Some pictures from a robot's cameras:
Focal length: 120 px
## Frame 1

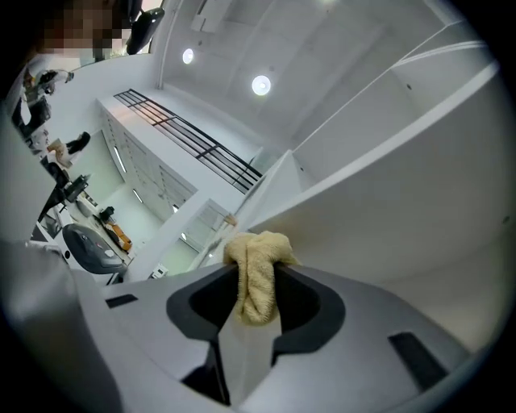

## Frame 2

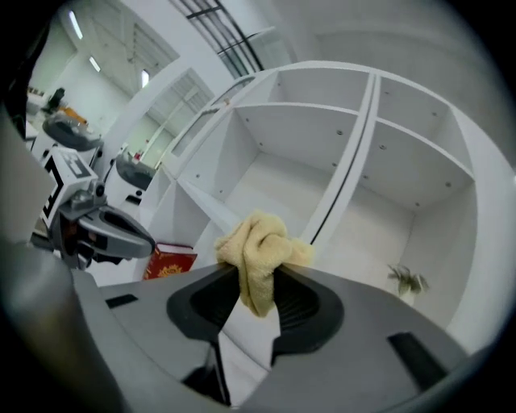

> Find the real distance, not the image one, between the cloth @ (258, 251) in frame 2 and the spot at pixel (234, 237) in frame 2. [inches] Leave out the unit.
1.0
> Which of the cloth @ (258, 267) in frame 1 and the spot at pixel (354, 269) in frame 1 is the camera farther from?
spot at pixel (354, 269) in frame 1
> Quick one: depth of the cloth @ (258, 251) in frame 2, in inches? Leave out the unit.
3.9
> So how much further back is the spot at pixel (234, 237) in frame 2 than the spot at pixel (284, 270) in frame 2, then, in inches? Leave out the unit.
0.9
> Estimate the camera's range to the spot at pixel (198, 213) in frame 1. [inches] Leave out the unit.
66.0
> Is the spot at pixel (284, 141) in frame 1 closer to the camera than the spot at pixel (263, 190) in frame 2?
No.
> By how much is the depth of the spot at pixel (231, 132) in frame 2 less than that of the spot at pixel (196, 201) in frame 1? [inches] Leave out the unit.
48.2
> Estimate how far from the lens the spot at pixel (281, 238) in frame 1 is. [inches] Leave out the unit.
4.2
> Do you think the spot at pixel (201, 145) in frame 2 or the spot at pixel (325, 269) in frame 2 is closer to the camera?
spot at pixel (325, 269) in frame 2
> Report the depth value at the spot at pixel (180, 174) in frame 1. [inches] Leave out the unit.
66.9
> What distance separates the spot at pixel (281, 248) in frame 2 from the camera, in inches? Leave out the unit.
3.9
